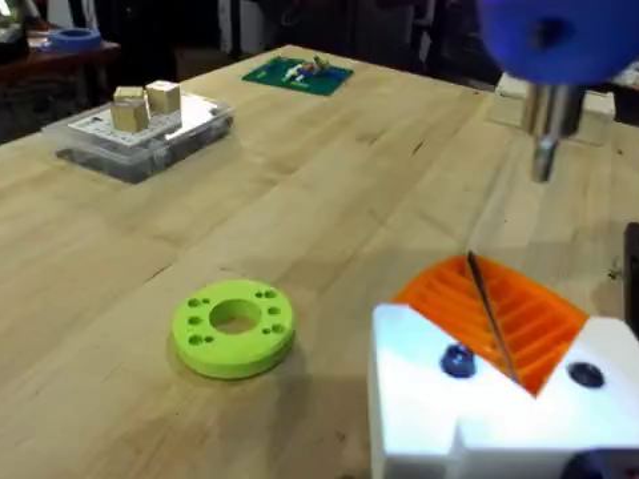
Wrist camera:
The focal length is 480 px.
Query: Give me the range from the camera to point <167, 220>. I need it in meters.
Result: Around 0.498 m
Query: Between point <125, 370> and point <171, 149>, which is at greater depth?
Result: Point <171, 149>
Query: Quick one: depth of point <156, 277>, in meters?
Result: Around 0.427 m
